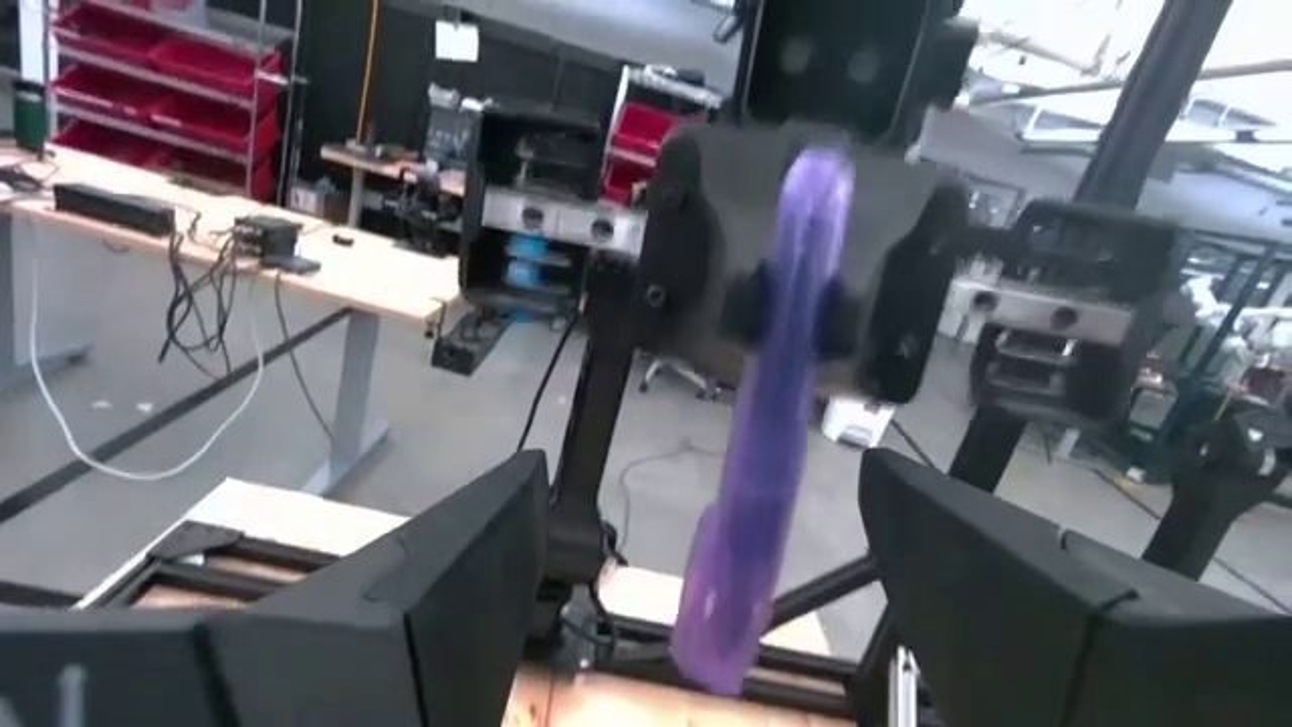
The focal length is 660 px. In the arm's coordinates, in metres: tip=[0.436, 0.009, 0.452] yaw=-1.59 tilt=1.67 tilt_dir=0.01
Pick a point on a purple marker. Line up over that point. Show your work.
Purple marker: pixel (766, 445)
Spot straight below the gripper: (712, 483)
Offset right in the image ~ 0.004 m
Offset up in the image ~ -0.007 m (measured in the arm's xy plane; from this camera angle, the point appears above the landing spot)
Image right, in the arm's axes = (cos(yaw), sin(yaw)) = (cos(-1.59), sin(-1.59)) = (-0.019, -1.000)
Image up, in the arm's axes = (-sin(yaw), cos(yaw)) = (1.000, -0.019)
Move = offset right * image right + offset up * image up = 0.004 * (-0.019, -1.000) + (-0.007) * (1.000, -0.019) = (-0.007, -0.004) m
Goal = tip + move = (0.436, 0.009) + (-0.007, -0.004) = (0.429, 0.005) m
Distance to move = sqrt((-0.007)**2 + (-0.004)**2) = 0.008 m
Lined up before moving (within 0.02 m)? 0.008 < 0.02, so yes
